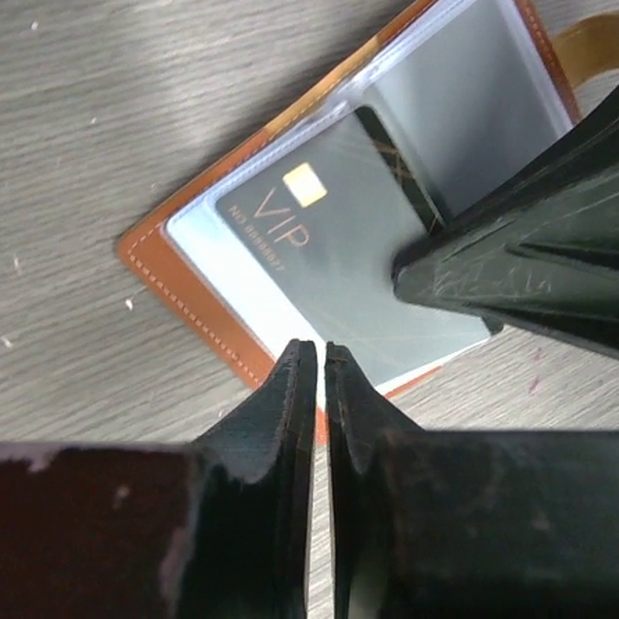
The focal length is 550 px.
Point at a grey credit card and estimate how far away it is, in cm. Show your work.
Pixel: (324, 219)
Opposite edges: (291, 153), (424, 365)
Size in the image = √((424 - 291)² + (365 - 153)²) = 250 px
Real size ≈ 8.3 cm
Depth = focal length × real size / size in the image = 550 × 8.3 / 250 = 18.3 cm
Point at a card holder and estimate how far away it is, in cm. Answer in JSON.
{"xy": [463, 73], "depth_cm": 18.0}
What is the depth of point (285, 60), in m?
0.166
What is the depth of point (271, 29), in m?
0.162
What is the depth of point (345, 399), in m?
0.099
